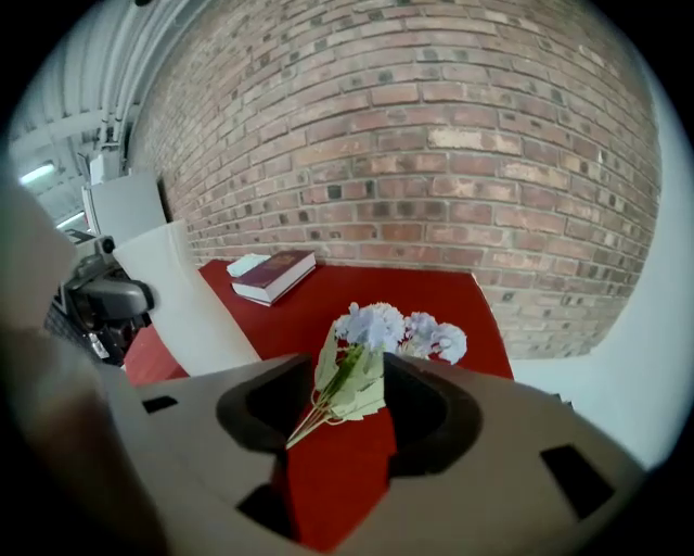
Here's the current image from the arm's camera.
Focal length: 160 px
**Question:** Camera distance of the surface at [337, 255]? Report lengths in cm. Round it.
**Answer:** 53 centimeters.

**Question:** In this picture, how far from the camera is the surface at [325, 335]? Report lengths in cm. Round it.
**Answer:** 29 centimeters.

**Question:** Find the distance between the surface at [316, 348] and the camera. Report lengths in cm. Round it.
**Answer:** 27 centimeters.

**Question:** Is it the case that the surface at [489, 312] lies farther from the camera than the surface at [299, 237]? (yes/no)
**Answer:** No.

